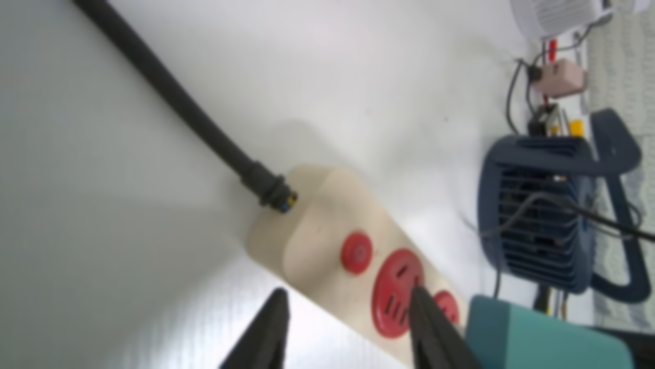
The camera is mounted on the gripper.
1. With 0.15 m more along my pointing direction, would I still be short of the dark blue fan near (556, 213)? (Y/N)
N
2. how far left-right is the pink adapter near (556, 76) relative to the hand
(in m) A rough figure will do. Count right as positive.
0.24
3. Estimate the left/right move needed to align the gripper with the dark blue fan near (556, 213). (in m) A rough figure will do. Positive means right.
0.16
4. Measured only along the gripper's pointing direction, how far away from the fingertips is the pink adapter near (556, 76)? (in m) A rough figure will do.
0.26
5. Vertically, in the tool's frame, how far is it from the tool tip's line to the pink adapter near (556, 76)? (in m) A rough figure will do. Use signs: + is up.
0.01
